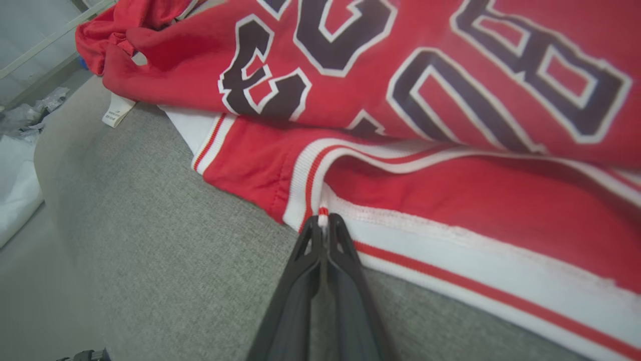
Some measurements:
the surface at [208, 23] depth	14.3 centimeters
the surface at [433, 310] depth	7.7 centimeters
the surface at [179, 103] depth	15.6 centimeters
